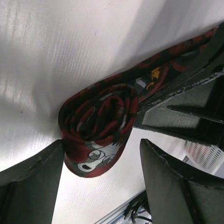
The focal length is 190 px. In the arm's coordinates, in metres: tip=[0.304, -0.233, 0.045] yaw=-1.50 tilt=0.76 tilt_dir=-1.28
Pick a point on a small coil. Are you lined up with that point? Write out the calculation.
Small coil: pixel (94, 123)
Going straight down, the gripper lands at: (99, 140)
Offset right in the picture ≈ 0.004 m
Offset up in the picture ≈ 0.011 m
Picture right, in the arm's axes = (cos(yaw), sin(yaw)) = (cos(-1.50), sin(-1.50)) = (0.071, -0.997)
Picture up, in the arm's axes = (-sin(yaw), cos(yaw)) = (0.997, 0.071)
Move = offset right · picture right + offset up · picture up = 0.004 · (0.071, -0.997) + 0.011 · (0.997, 0.071) = (0.011, -0.003) m
New position = tip + move = (0.304, -0.233) + (0.011, -0.003) = (0.315, -0.236) m
Distance to move = √(0.011² + (-0.003)²) = 0.011 m
Lined up (within 0.02 m)? 0.011 < 0.02, so yes
